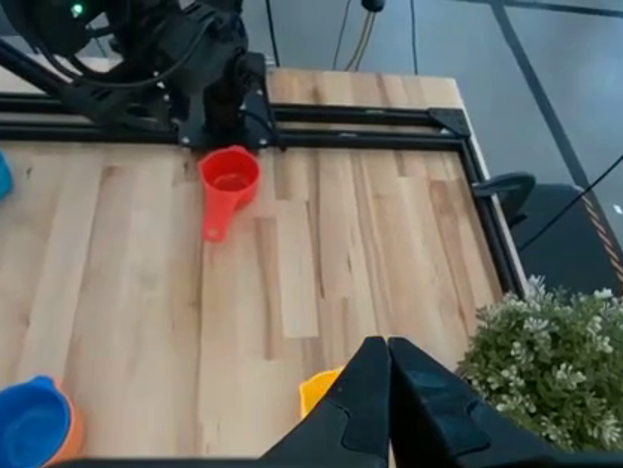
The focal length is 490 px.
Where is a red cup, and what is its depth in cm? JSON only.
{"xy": [230, 174], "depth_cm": 65.8}
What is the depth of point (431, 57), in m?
2.431
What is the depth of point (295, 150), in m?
0.729
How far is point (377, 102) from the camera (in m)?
0.810
